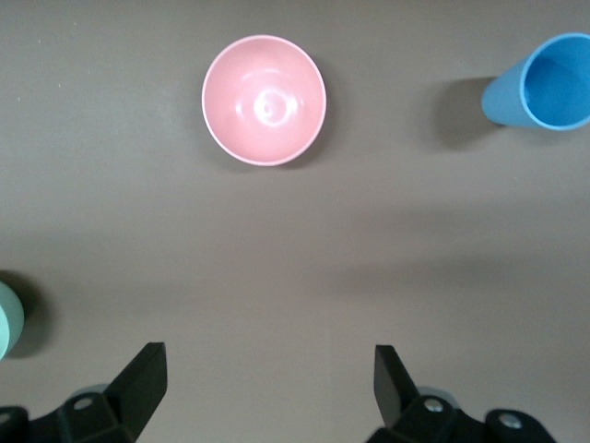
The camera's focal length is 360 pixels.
Q: What is the separation between the fingertips and the bowl at pixel (263, 99)? Report lengths in inches.
A: 13.5
